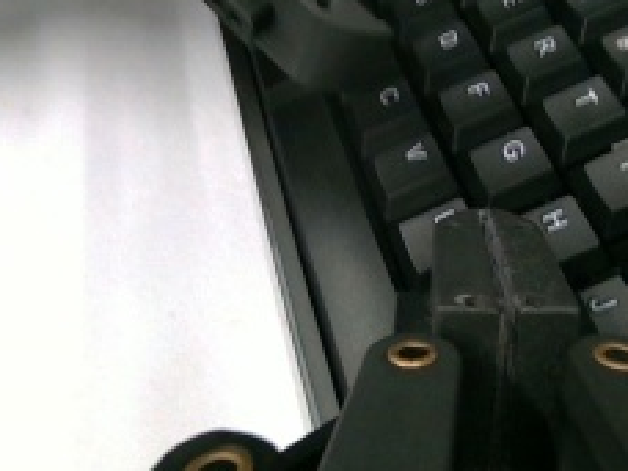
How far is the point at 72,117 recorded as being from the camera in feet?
0.672

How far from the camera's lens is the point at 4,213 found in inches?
7.60

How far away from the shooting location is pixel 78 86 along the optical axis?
212mm

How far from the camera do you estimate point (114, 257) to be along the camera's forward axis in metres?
0.170

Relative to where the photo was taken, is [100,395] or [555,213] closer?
[555,213]

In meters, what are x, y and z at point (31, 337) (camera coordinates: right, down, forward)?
(-0.069, 0.025, 0.166)

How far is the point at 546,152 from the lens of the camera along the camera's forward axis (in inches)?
4.81

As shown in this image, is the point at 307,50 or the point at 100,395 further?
the point at 100,395

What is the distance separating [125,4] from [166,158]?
0.081m

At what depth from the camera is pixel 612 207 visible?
10.5 cm

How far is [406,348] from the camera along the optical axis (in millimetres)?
68

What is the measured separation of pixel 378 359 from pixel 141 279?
109 millimetres

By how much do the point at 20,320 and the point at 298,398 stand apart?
82 millimetres

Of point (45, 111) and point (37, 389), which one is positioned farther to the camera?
point (45, 111)

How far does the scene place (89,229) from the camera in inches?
6.99

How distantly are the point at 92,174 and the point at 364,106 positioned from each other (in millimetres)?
90

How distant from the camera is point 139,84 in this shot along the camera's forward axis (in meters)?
0.202

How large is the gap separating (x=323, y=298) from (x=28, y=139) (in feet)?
0.431

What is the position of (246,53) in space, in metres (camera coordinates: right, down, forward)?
(-0.018, -0.051, 0.171)

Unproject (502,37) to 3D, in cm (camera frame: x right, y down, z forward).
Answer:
(4.5, -4.8, 13.7)

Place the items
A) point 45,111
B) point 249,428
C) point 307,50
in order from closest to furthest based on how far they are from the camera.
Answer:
point 307,50, point 249,428, point 45,111

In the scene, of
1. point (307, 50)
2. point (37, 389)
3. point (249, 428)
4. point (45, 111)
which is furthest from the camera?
point (45, 111)

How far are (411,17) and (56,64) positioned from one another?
13.3cm
